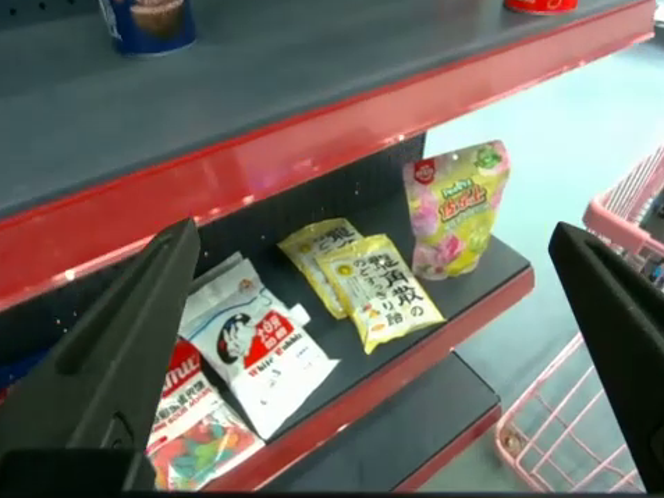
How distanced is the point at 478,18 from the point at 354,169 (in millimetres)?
417

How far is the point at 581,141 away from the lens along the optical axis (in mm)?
2054

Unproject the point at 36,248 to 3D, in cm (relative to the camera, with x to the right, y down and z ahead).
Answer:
(-15.1, 0.0, 23.4)

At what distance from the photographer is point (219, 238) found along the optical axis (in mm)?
710

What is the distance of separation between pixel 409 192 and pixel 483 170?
118 mm

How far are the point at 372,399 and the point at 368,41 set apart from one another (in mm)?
457

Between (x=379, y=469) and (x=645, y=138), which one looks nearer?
(x=379, y=469)

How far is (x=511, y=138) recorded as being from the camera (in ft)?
6.769

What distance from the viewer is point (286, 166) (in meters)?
0.292

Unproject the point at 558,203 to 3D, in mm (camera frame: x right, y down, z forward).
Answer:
(897, -177, 1768)

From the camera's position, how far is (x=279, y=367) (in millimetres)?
588

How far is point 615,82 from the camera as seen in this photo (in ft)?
7.936

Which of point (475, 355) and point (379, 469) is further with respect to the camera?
point (475, 355)

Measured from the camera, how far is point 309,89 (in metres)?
0.300

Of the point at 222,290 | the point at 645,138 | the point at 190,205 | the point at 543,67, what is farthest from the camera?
the point at 645,138

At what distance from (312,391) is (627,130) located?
2240 mm

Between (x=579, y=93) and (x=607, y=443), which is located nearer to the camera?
(x=607, y=443)

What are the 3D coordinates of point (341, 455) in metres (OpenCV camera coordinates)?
(0.019, 0.415, 0.897)

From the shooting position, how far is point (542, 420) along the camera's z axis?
100.0cm

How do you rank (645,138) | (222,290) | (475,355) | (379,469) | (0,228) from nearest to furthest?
1. (0,228)
2. (222,290)
3. (379,469)
4. (475,355)
5. (645,138)

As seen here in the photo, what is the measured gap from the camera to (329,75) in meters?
0.315

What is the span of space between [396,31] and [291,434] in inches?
18.39

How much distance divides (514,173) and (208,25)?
1.726 meters
